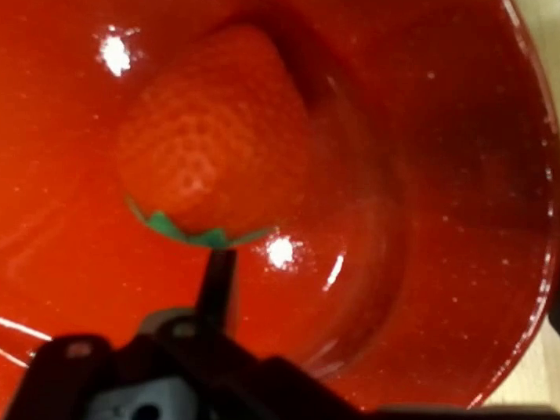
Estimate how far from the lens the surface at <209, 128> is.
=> About 12.6 cm.
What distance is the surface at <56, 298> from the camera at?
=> It's about 21.6 cm away.
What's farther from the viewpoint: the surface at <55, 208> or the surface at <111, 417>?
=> Looks like the surface at <55, 208>.
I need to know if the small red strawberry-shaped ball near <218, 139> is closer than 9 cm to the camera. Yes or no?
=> No.
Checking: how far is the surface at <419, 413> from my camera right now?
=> About 9.4 cm.
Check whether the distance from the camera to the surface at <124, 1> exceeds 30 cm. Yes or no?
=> No.
